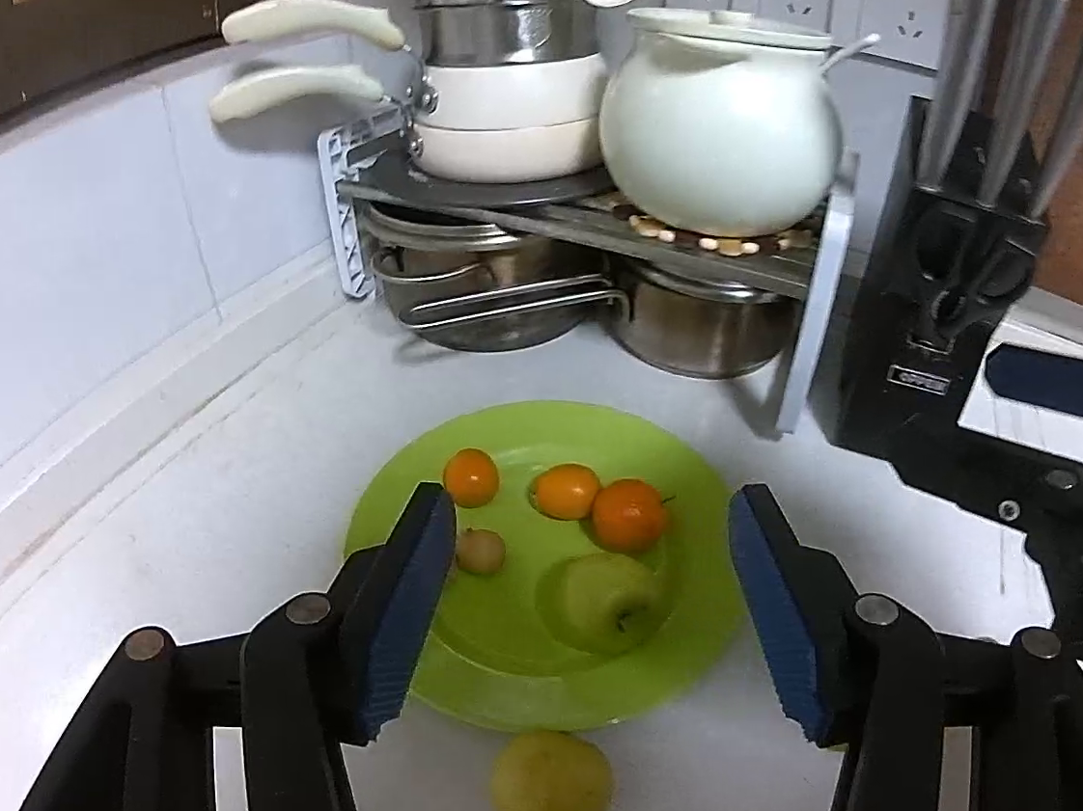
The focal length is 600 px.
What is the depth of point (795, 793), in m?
0.205
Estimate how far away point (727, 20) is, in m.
0.308
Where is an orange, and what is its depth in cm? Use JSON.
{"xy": [627, 509], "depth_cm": 30.6}
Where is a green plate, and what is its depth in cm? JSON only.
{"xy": [493, 666], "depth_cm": 25.6}
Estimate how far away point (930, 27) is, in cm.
37.1
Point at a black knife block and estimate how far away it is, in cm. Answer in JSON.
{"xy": [896, 379], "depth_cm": 35.4}
